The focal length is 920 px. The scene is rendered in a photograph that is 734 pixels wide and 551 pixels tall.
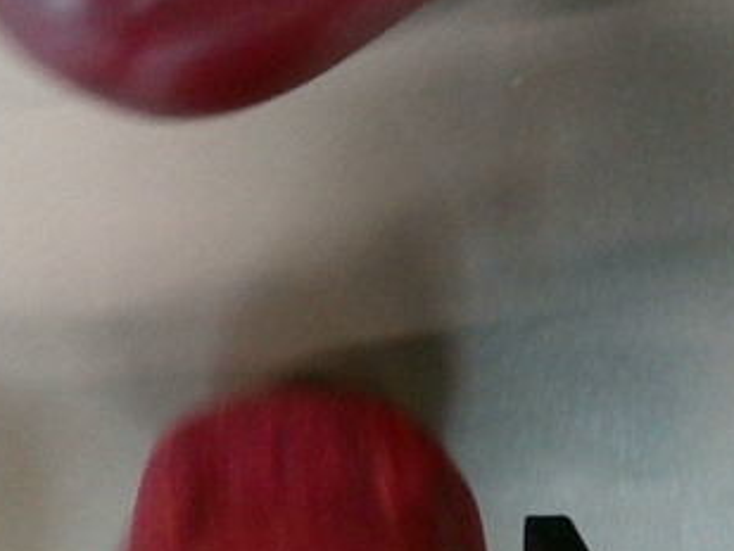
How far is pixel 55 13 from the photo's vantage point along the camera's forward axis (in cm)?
8.8

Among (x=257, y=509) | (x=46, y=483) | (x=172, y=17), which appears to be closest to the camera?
(x=172, y=17)

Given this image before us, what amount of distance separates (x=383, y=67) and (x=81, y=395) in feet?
0.314

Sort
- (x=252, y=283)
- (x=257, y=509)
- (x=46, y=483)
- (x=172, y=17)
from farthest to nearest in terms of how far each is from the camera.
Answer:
(x=46, y=483), (x=252, y=283), (x=257, y=509), (x=172, y=17)

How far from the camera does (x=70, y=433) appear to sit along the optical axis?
19.6 cm

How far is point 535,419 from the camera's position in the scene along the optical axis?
0.183 meters

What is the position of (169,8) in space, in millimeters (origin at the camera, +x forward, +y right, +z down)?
(85, -19, -25)

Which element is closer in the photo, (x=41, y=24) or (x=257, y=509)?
(x=41, y=24)

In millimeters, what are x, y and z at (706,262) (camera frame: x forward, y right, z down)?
(160, 58, -3)

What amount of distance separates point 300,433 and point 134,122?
59 millimetres

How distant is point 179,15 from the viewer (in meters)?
0.085

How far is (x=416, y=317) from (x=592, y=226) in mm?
36

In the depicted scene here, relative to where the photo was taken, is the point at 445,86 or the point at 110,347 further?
the point at 110,347

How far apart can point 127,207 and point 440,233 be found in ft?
0.183

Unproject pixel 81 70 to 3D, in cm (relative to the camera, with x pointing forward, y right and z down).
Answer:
(9.5, -3.0, -2.2)

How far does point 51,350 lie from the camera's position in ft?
0.600

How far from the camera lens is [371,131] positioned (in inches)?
5.90

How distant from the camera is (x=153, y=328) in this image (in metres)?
0.178

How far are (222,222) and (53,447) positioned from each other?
7.3 cm

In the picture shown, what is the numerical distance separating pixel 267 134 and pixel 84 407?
0.077 meters

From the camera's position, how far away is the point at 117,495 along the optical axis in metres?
0.206

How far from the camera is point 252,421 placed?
15.8 cm

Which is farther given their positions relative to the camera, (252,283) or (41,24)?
(252,283)
